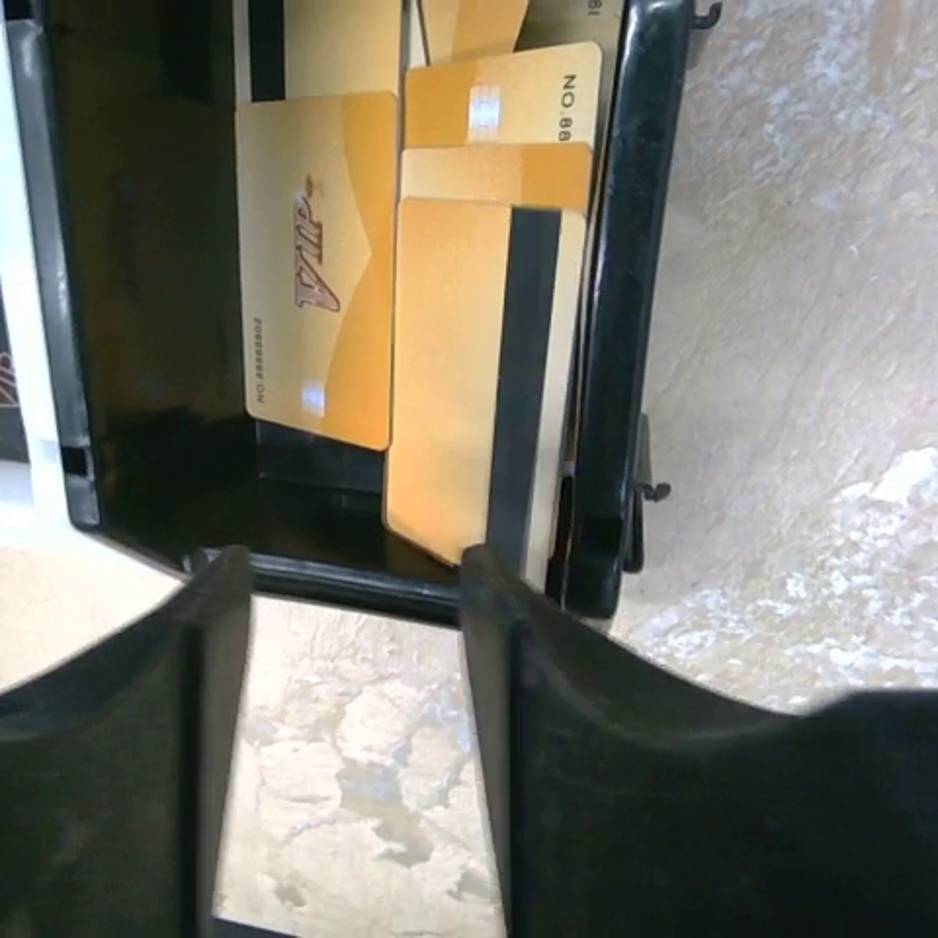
<question>Estimate the distance between the fingertips and the black tray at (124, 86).
A: 0.111 m
B: 0.078 m</question>
<answer>A</answer>
<question>Lateral offset, tool tip to the tan card at (315, 155)? [m]</question>
<answer>0.010 m left</answer>
<question>Suppose you drive the end effector forward by 0.2 m. Would you still come up short of the tan card at (315, 155)?
A: No
B: Yes</question>
<answer>A</answer>
